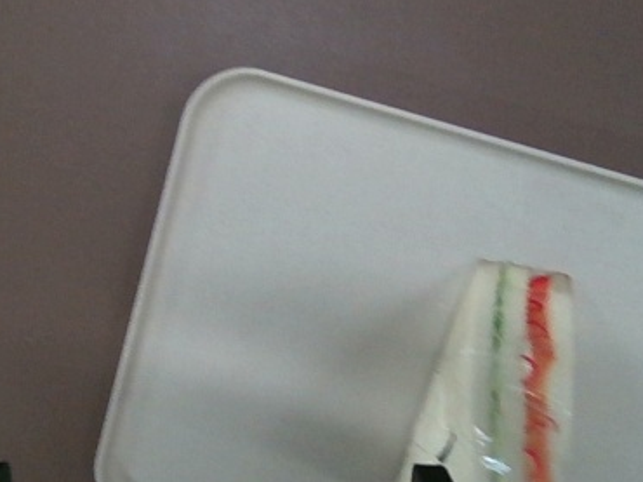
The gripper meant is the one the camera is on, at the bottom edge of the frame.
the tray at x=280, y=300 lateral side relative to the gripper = right
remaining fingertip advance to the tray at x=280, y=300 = 20.8 centimeters
